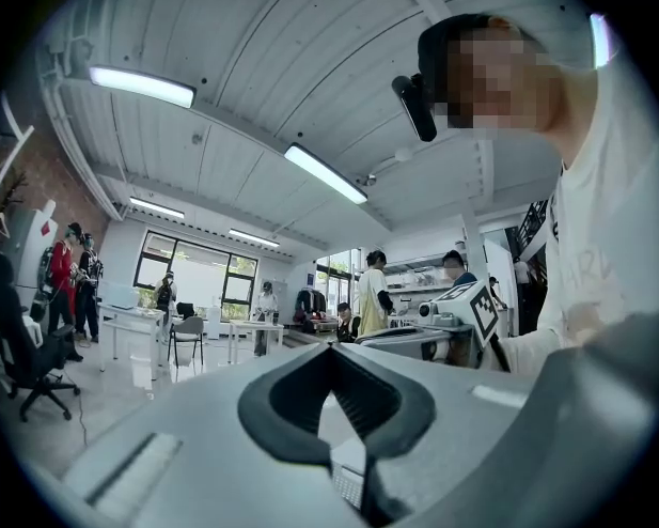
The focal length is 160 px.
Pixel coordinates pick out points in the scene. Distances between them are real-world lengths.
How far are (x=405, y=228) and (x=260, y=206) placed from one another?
2.900 metres

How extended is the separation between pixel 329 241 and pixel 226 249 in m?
3.260

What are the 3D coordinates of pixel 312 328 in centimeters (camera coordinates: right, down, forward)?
(-53.4, 203.6, 484.5)

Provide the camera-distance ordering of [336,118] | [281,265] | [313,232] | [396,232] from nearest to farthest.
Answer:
[336,118] < [396,232] < [313,232] < [281,265]

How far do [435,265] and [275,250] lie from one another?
470.9 centimetres

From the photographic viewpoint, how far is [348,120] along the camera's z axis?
52.02 inches

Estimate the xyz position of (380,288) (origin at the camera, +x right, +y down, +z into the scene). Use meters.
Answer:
(0.490, 0.231, 1.494)

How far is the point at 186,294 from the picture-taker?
11.969 ft

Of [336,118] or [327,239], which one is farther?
[327,239]

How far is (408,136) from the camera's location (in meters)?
1.403

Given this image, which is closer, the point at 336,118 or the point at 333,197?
the point at 336,118

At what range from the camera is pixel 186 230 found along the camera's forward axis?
3.594 meters

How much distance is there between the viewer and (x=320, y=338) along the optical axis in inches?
180.14

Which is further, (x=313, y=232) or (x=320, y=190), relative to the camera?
(x=313, y=232)

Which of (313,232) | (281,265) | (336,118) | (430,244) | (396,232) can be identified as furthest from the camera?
(281,265)

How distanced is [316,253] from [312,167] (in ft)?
11.587

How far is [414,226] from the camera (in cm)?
285.8

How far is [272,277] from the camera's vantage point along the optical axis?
17.501ft

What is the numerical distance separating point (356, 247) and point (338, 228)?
2.236 ft

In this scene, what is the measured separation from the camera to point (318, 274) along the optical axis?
5.958 m

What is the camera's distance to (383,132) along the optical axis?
1.405m

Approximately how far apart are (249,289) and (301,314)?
6.524 feet

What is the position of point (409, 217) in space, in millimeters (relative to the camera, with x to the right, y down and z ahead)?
(1591, -923, 2946)
